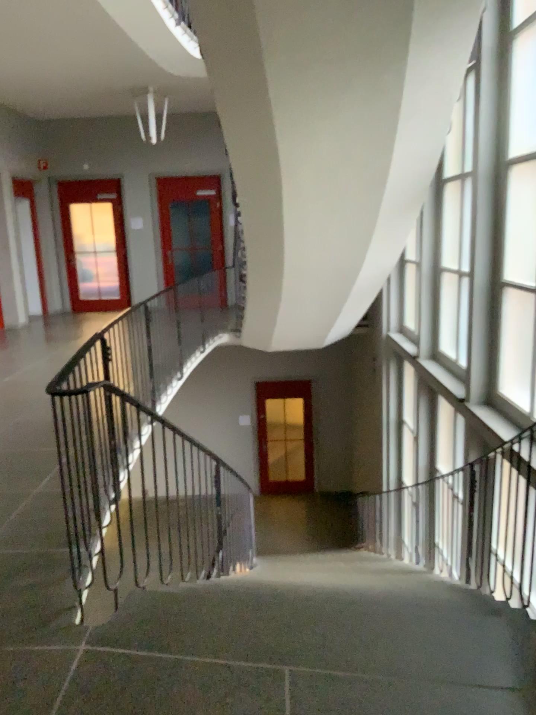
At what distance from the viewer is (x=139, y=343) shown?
464 cm

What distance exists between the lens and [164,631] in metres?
2.17

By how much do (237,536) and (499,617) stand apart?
264 centimetres

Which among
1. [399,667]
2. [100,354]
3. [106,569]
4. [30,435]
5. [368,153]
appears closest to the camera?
[399,667]

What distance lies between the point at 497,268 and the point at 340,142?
1540mm

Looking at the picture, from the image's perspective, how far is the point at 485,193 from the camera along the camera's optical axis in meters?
4.46

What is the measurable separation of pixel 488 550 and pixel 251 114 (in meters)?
2.98

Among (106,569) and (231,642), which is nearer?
(231,642)

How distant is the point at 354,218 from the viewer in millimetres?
4871

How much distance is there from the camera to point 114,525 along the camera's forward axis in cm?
266

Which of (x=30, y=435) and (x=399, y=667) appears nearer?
(x=399, y=667)

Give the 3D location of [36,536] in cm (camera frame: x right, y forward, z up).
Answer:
(-111, 289, -90)

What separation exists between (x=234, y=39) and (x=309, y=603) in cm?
286

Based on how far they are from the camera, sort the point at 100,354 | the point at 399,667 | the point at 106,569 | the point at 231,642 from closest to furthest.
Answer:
the point at 399,667, the point at 231,642, the point at 106,569, the point at 100,354

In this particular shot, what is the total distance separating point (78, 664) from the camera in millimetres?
2025

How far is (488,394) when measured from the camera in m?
4.64

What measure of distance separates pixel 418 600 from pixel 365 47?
9.04ft

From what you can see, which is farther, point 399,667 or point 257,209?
point 257,209

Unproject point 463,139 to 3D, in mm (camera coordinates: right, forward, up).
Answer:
(1499, 4562, 1600)

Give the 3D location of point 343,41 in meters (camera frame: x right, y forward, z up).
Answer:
(0.41, 3.17, 1.63)

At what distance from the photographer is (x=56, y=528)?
2.98m

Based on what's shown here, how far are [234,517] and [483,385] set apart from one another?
7.17 ft

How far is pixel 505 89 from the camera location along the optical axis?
4227mm
